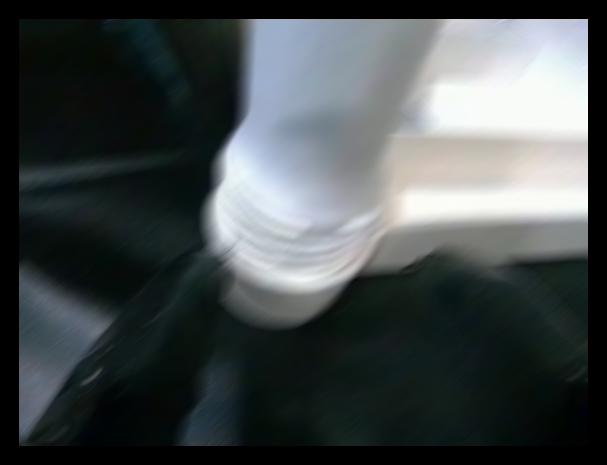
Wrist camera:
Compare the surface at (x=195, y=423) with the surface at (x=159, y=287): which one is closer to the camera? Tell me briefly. Going with the surface at (x=159, y=287).
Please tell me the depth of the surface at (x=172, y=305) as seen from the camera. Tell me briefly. Somewhere near 69 mm.
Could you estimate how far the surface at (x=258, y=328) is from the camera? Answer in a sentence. It's about 139 mm away.
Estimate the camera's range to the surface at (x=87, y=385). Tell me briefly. Approximately 53 mm.
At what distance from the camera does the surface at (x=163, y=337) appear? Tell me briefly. About 64 mm.
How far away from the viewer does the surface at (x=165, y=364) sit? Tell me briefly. About 64 mm from the camera.
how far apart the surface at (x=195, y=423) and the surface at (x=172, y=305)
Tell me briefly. Close to 69 mm.
